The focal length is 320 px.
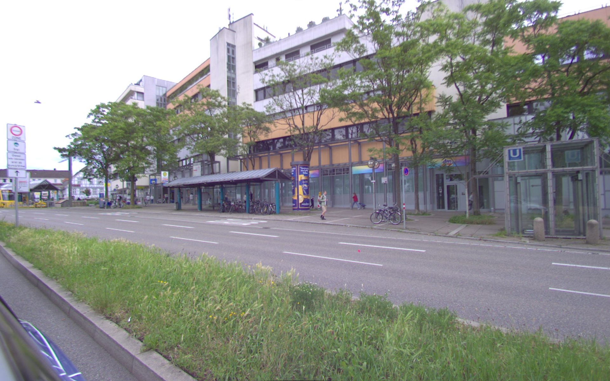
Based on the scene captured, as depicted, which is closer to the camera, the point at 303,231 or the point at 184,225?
the point at 303,231

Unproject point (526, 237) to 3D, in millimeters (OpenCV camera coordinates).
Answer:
(8484, 1737, 11863)

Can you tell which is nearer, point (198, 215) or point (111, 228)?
point (111, 228)

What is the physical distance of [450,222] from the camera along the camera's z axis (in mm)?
18065

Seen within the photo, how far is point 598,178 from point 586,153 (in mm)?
2072

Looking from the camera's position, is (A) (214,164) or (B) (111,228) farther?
(A) (214,164)

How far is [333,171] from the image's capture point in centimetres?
3379

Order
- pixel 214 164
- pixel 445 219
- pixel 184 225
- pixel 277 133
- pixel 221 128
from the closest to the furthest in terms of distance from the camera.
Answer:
pixel 184 225
pixel 445 219
pixel 221 128
pixel 277 133
pixel 214 164

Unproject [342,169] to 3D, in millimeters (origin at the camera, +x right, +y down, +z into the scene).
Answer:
(4000, -1893, 30281)

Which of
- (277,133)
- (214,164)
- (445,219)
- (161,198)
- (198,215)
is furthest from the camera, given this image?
(161,198)

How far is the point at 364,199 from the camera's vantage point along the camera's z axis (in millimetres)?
31464

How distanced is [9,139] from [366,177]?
86.4ft

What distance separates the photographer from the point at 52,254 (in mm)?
6248

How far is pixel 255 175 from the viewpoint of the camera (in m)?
25.7

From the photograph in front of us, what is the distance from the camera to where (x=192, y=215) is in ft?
92.9

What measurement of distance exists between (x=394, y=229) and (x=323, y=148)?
773 inches

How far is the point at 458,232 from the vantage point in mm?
13798

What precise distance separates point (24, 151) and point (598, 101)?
23.9 meters

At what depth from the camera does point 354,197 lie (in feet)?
106

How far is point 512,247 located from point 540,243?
3.40 ft

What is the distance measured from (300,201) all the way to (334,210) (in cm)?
580

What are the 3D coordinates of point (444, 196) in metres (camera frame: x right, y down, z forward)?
(13.53, 0.64, 29.79)

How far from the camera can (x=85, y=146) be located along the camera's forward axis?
3633cm
